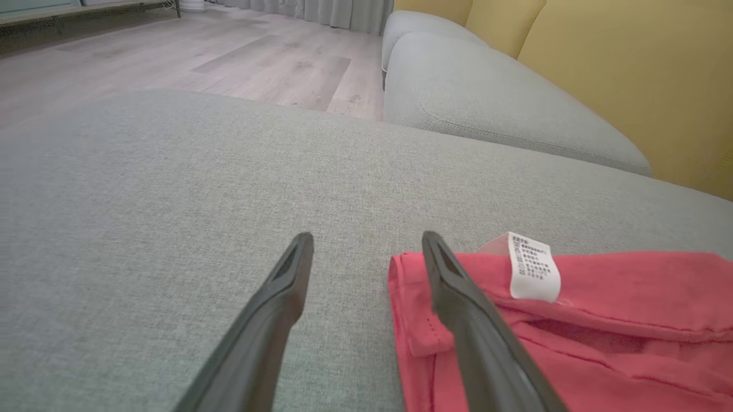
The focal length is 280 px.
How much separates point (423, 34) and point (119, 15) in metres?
2.393

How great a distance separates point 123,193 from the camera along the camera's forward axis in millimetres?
191

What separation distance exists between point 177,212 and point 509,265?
0.203 meters

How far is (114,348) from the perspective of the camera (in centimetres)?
12.2

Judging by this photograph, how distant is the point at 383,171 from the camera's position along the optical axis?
25.7 centimetres

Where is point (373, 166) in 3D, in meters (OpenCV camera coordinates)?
(0.007, -0.049, 0.261)

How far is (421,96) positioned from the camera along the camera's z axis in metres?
0.612

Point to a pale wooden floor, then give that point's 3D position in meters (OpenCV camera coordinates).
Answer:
(172, 51), at (-1.115, -0.970, 1.565)

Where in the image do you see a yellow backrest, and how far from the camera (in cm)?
(630, 75), 73.4 cm

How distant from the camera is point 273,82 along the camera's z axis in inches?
57.51

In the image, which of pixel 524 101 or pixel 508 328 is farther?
pixel 524 101

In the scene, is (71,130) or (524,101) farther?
(524,101)

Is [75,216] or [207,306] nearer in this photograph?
[207,306]

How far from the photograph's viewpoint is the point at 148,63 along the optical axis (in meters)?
1.374

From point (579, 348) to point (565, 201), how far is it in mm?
179

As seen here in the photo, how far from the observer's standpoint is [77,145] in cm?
22.9

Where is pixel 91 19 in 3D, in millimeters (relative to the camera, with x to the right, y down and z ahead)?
(-1931, -1411, 1839)

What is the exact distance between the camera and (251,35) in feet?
7.080

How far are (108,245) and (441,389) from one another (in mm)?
196
